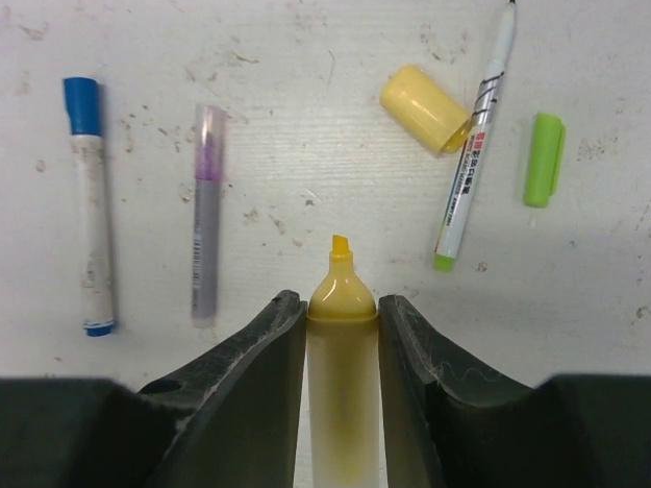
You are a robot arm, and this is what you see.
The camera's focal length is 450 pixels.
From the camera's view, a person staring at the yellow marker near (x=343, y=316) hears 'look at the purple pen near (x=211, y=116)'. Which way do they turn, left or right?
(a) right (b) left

b

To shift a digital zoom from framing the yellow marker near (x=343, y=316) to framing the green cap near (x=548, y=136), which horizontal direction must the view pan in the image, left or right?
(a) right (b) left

a

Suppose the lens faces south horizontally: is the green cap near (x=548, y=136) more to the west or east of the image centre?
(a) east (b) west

b

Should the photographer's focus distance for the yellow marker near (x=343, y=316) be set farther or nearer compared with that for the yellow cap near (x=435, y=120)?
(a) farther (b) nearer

b

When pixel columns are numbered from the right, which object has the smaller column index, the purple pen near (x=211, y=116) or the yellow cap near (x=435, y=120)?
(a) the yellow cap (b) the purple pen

a

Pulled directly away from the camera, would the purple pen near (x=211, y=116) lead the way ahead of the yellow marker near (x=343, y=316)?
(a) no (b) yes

b

